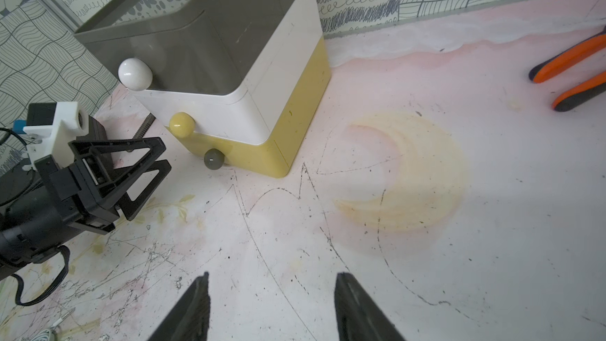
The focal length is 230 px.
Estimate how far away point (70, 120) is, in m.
0.260
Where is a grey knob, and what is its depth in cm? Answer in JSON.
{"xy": [215, 158], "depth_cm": 31.9}
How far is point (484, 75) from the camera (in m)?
0.289
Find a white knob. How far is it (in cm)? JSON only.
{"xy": [136, 76], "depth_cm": 22.0}
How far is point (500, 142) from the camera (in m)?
0.242
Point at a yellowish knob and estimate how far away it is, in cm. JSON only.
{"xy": [182, 124], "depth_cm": 27.0}
